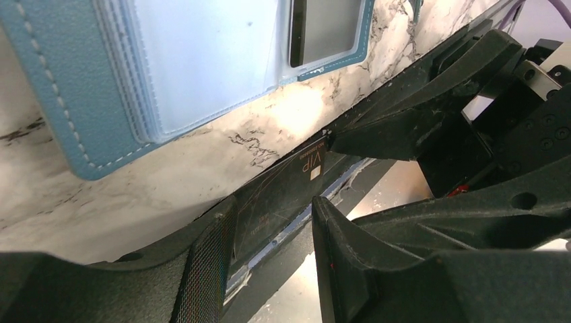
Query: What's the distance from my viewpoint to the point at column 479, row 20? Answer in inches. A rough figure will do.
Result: Approx. 15 inches
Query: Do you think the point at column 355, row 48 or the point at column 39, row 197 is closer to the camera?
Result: The point at column 39, row 197
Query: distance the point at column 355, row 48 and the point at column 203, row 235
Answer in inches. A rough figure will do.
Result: Approx. 5 inches
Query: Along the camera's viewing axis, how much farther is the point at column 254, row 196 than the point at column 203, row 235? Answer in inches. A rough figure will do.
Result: Approx. 3 inches
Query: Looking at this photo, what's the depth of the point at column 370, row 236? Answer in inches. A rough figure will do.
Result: Approx. 4 inches
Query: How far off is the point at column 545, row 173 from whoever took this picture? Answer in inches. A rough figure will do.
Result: Approx. 5 inches
